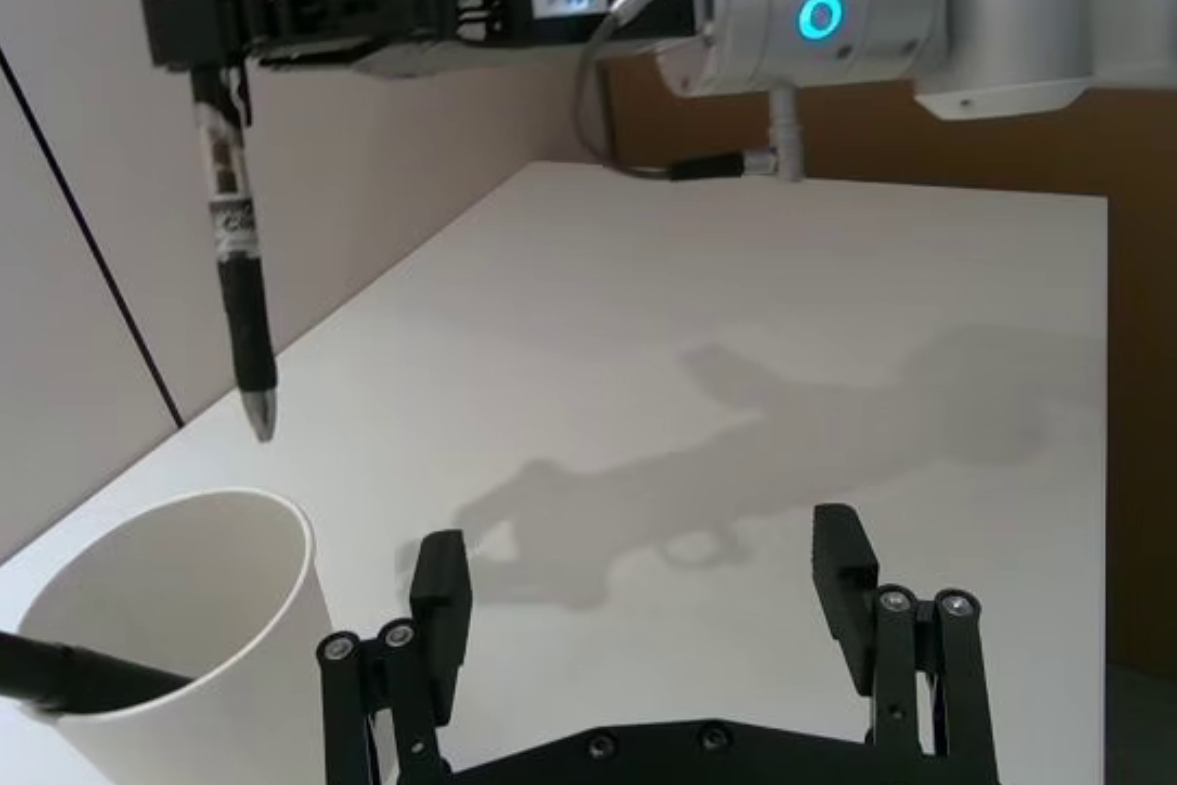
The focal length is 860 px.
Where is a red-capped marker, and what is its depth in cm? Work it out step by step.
Position in the image: (31, 668)
Opposite edges: (46, 716), (62, 644)
Size in the image = √((62 − 46)² + (716 − 644)²) = 74 px
Real size ≈ 1.9 cm
Distance from the camera = focal length × real size / size in the image = 860 × 1.9 / 74 = 22.1 cm
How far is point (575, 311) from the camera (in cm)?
60.5
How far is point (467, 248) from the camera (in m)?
0.71
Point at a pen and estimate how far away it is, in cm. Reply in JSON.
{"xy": [228, 243], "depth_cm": 23.0}
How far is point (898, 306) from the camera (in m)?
0.55
